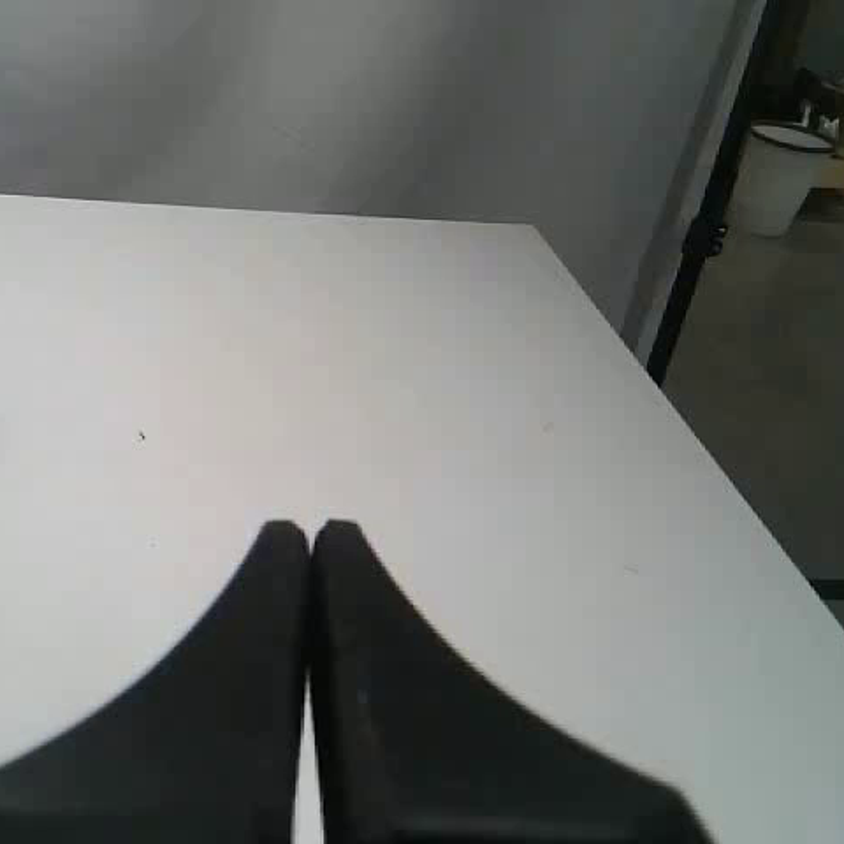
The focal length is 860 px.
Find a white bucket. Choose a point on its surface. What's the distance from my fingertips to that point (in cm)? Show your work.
Where the fingertips would meet: pixel (310, 631), depth ~ 12.0 cm
White bucket: pixel (783, 159), depth ~ 252.1 cm
Ahead = object depth - fingertip depth = 252.1 - 12.0 = 240.1 cm
Right of the fingertips ~ 139.4 cm
Down from the fingertips ~ -69.2 cm
Straight-line distance = sqrt(ahead**2 + right**2 + down**2) = sqrt(240.1**2 + 139.4**2 + (-69.2)**2) = 286.1 cm
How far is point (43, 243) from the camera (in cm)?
56.8
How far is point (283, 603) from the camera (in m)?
0.090
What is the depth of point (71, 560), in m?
0.339
